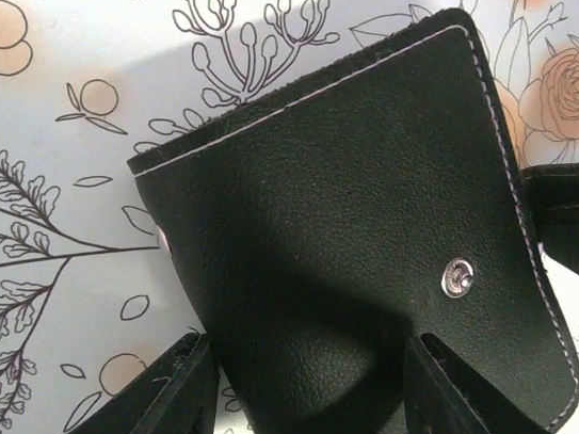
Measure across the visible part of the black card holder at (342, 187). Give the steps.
Actual size ≈ 7.4 cm
Edge pixels: (215, 352), (526, 208)
Apparent size = √((526 - 215)² + (352 - 208)²) = 343 px
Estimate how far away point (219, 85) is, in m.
0.096
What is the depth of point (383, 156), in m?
0.090
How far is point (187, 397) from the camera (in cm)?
7.6
